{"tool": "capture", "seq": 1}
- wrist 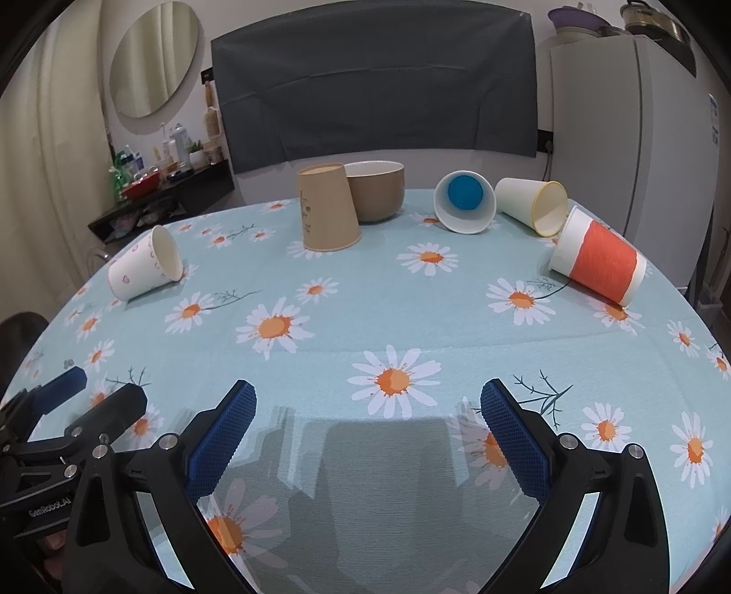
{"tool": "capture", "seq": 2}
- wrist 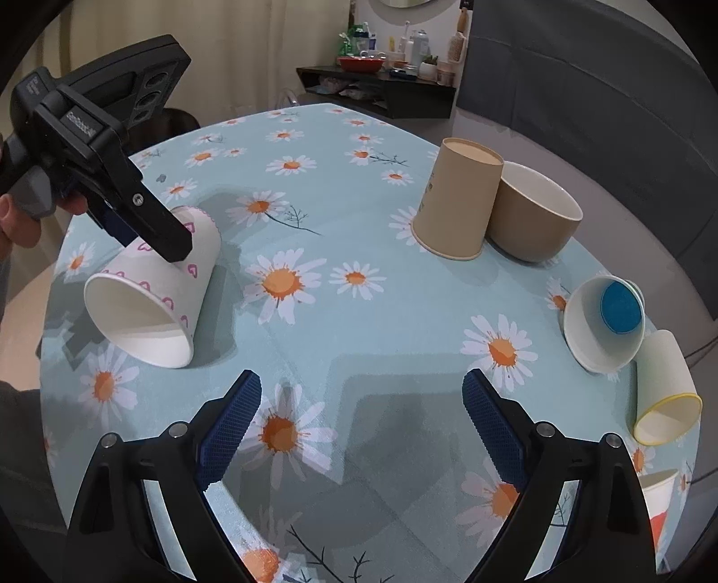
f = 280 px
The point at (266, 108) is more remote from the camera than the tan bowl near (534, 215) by 83 cm.
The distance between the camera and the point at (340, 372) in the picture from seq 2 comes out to 15 cm.
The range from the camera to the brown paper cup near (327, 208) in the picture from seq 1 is 28 cm.
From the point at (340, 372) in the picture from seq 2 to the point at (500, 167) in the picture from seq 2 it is 18 cm.
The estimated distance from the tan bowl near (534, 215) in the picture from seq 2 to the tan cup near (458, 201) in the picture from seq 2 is 7 cm.
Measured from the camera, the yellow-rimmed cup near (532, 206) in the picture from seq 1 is 27 cm away.
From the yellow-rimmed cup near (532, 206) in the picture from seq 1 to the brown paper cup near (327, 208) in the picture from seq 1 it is 24 cm.
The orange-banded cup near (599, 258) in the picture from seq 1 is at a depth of 18 cm.
